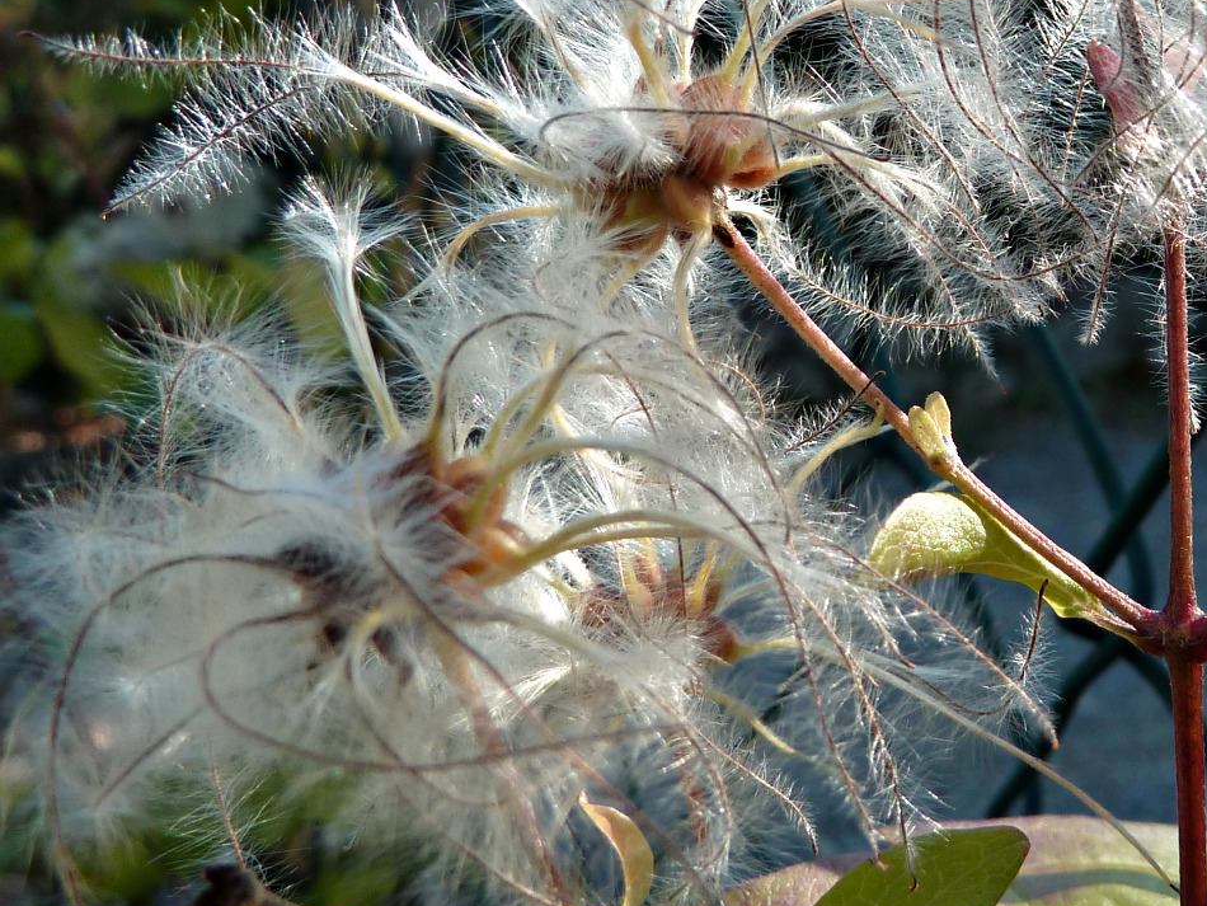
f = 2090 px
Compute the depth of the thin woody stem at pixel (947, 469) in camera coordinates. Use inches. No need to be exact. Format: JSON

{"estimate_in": 5}

